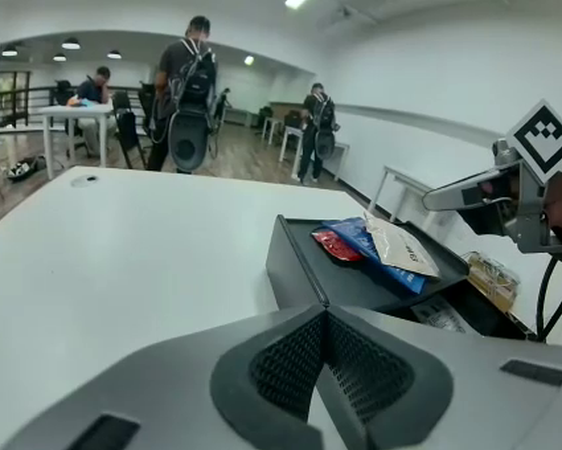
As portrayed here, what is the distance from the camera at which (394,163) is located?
7.702ft

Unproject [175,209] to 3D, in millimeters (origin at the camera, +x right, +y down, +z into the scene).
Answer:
(-191, -25, 353)

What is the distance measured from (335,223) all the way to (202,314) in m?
0.171

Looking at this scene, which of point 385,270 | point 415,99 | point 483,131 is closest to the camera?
point 385,270

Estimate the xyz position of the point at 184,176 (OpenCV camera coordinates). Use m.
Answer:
(-0.246, -0.117, 0.490)

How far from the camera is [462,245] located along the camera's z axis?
1.560 metres

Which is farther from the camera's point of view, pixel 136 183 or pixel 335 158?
pixel 335 158

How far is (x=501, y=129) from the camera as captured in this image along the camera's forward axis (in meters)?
1.025

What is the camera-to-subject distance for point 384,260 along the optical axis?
17.2cm

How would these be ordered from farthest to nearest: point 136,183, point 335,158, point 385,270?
1. point 335,158
2. point 136,183
3. point 385,270

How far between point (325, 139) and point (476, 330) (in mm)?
2826

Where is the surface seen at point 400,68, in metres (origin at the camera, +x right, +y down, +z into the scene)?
(1.576, -2.214, 1.989)

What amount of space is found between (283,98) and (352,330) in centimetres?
589.5

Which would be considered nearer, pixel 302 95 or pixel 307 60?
pixel 307 60

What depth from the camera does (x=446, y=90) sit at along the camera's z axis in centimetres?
147.3

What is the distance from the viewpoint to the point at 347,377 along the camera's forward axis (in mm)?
81

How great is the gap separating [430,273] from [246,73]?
593.6 centimetres

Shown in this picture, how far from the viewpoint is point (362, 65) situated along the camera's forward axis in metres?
2.645

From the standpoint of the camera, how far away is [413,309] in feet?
0.674

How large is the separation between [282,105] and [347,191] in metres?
3.318

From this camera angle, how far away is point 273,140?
17.375 ft

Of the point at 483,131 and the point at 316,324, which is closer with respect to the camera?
the point at 316,324

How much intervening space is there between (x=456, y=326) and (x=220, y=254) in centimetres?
33.5
